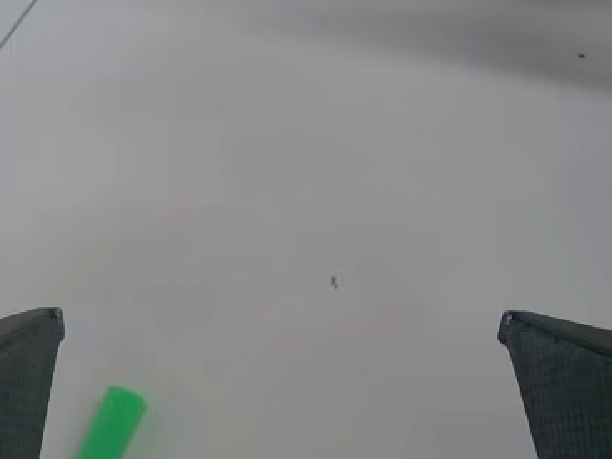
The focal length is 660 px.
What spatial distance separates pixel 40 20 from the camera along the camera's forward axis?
28.2 centimetres

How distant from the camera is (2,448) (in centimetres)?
7.2

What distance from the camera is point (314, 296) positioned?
0.611ft

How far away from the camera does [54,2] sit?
11.35 inches

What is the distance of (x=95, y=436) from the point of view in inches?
6.37

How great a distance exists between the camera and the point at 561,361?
3.52 inches

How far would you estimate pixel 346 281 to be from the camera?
188 millimetres

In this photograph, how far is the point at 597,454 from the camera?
0.262 feet

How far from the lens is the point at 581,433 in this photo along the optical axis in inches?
3.29
